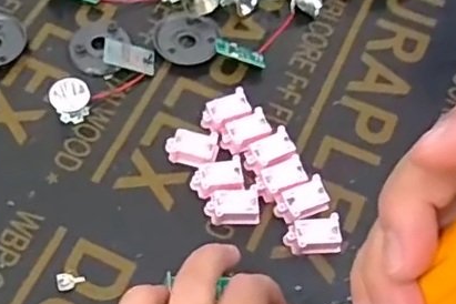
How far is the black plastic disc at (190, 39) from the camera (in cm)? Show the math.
Edges: (153, 34), (220, 34)
Physical size ≈ 4.3 cm
Size in the image = 220 - 153 = 67 px
Focal length ≈ 630 px
Distance from the camera = focal length × physical size / size in the image = 630 × 4.3 / 67 = 40.4 cm
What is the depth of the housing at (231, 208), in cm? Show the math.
Edges: (203, 207), (260, 207)
Physical size ≈ 3.2 cm
Size in the image = 260 - 203 = 57 px
Distance from the camera = focal length × physical size / size in the image = 630 × 3.2 / 57 = 35.4 cm
